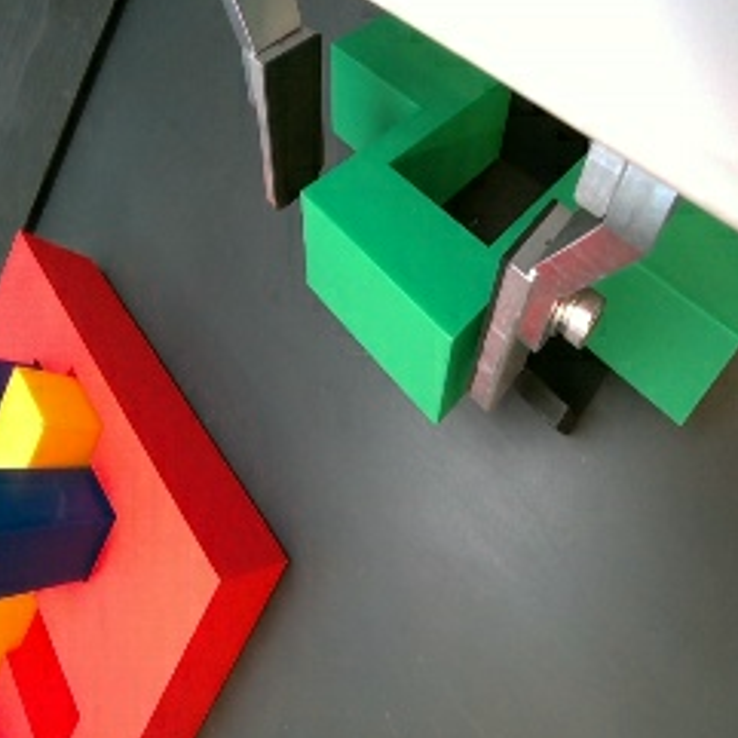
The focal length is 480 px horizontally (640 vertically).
> Find which of point column 571, row 555 and point column 127, row 451 lies farther from the camera.
a. point column 571, row 555
b. point column 127, row 451
b
> Camera-to-point column 185, row 503 range?
a. 217 millimeters
b. 146 millimeters
a
> Point column 552, row 519 vs point column 22, row 166, which is nearer the lens?
a. point column 552, row 519
b. point column 22, row 166
a
> i need the depth for point column 519, row 292
a. 223 millimeters
b. 113 millimeters
c. 864 millimeters
d. 439 millimeters
b
> depth of point column 344, row 133
a. 98 millimeters
b. 458 millimeters
c. 212 millimeters
d. 45 millimeters
c
